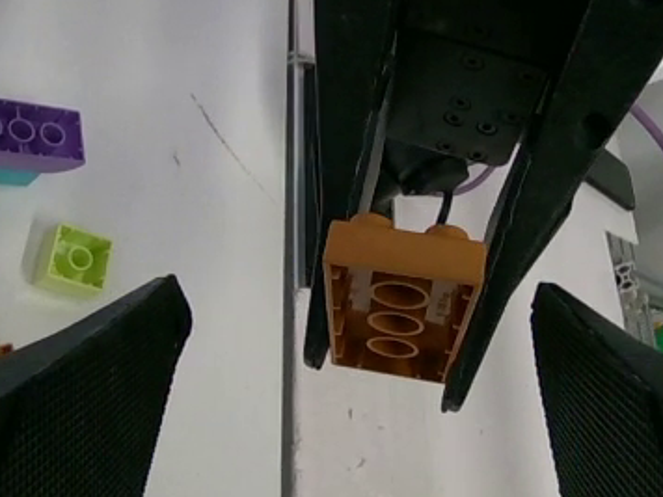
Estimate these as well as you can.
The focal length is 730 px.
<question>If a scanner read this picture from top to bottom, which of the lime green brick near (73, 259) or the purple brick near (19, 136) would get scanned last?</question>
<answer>the lime green brick</answer>
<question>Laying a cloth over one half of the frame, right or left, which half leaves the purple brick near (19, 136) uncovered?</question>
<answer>right</answer>
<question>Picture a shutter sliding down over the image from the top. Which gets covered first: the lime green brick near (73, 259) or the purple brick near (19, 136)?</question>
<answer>the purple brick</answer>
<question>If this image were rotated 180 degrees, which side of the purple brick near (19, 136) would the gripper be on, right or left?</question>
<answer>left</answer>
